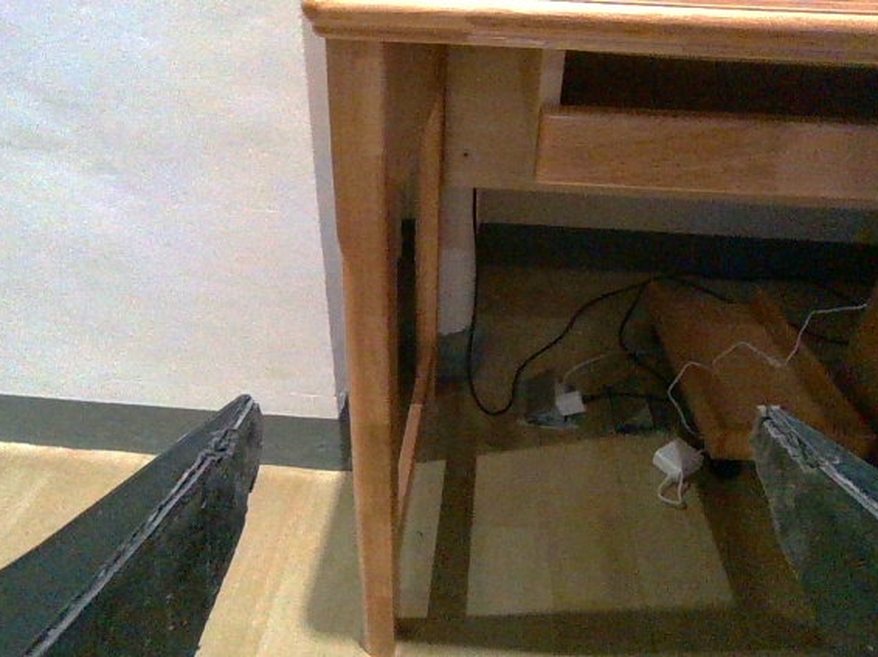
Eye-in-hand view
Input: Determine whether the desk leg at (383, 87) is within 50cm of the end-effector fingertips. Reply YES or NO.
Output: YES.
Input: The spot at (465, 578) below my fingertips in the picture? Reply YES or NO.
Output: YES.
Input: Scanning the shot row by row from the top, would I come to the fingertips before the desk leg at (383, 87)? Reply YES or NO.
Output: NO.
